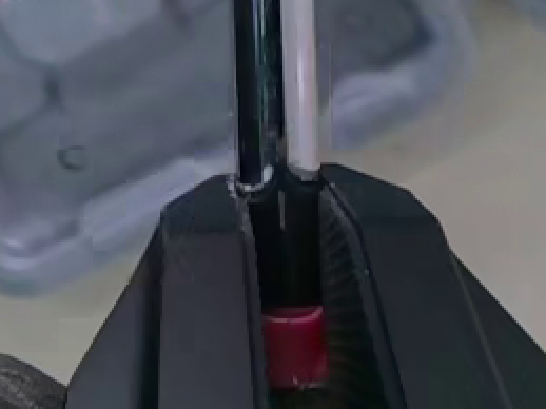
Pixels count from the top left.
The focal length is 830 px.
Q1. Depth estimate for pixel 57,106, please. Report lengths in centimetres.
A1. 18.3

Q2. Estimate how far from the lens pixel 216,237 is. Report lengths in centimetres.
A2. 7.8

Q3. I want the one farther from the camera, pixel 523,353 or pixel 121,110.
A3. pixel 121,110

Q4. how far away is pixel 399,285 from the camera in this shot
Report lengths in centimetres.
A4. 7.3

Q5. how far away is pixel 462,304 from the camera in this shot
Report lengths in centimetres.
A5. 7.2

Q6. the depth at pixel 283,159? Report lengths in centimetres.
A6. 9.3

